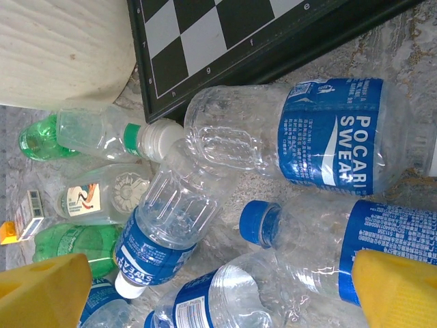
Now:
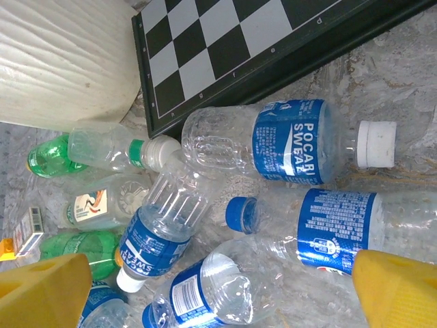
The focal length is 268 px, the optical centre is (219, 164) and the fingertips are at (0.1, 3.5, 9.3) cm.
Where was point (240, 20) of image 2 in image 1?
out of view
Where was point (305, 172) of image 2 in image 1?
[352, 183]
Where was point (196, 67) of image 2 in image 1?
[203, 32]
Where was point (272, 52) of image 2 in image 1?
[306, 10]
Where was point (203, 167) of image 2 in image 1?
[211, 164]
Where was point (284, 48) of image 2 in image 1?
[324, 3]
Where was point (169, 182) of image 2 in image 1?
[170, 181]
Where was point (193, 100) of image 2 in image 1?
[199, 76]
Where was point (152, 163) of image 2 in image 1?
[151, 153]
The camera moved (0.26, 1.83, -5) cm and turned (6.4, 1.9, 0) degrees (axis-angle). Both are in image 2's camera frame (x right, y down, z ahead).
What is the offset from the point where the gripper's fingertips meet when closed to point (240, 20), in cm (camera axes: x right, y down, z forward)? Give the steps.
Same point in image 1: out of view, so can't triangulate
Estimated depth: about 24.4 cm
Right of the camera = (x - centre x) * depth / focal length = (240 - 219) * 24.4 / 268 = 1.9 cm
Down from the camera = (y - centre y) * depth / focal length = (20 - 164) * 24.4 / 268 = -13.1 cm
From the fingertips = (right, down, depth) - fingertips = (1.9, -13.1, 24.4) - (0.1, 3.5, 9.3) = (1.8, -16.6, 15.1) cm
Between the fingers? no
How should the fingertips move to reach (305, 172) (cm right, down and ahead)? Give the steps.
Same point in image 1: (352, 183)
Lens distortion: small
Without the rotation = (352, 183) rotated by (-6.4, -1.9, 0) degrees = (343, 213)
Parallax in y = 213 - 172 = 41 px
Pixels from centre = 213 - 164 = 49 px
Depth = (focal length * move down - pixels from centre * move ahead) / parallax = (268 * 1.83 - 49 * (-5)) / 41 = (490.44 - (-245)) / 41 = 735.44 / 41 = 17.9 cm
Right of the camera = (x - centre x) * depth / focal length = (305 - 219) * 17.9 / 268 = 5.7 cm
Down from the camera = (y - centre y) * depth / focal length = (172 - 164) * 17.9 / 268 = 0.5 cm
From the fingertips = (right, down, depth) - fingertips = (5.7, 0.5, 17.9) - (0.1, 3.5, 9.3) = (5.6, -3.0, 8.6) cm
Between the fingers? no
